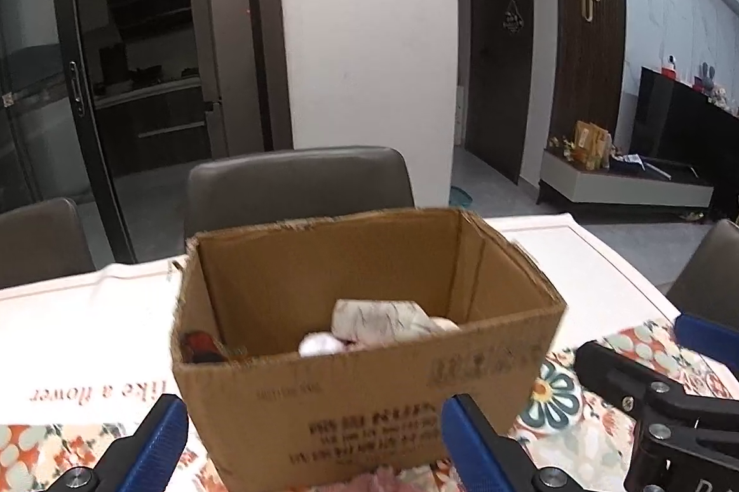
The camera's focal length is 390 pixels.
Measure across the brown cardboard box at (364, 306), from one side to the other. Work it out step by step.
Real size ≈ 19.3 cm
Edges: (353, 214), (385, 466)
Apparent size = sqrt((385 - 353)^2 + (466 - 214)^2) = 254 px
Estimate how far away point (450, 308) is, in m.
0.367
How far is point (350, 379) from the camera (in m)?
0.196
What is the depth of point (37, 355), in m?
0.403
